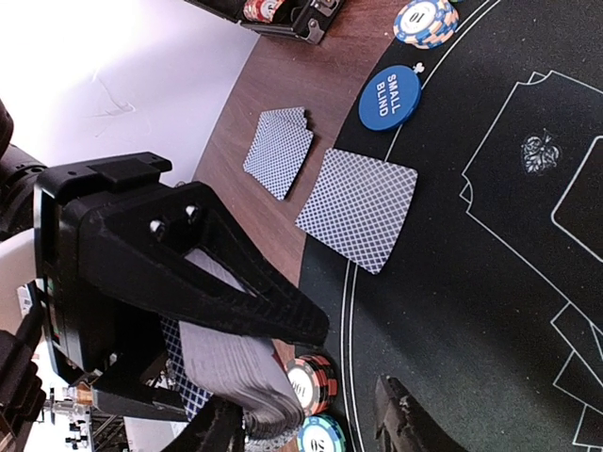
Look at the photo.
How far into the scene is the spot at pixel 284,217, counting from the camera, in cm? 26 cm
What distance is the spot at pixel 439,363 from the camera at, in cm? 13 cm
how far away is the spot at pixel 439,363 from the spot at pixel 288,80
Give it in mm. 290 mm
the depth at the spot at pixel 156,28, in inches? 16 in
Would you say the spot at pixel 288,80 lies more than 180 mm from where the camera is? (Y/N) Y
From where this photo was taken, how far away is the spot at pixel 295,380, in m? 0.19 m
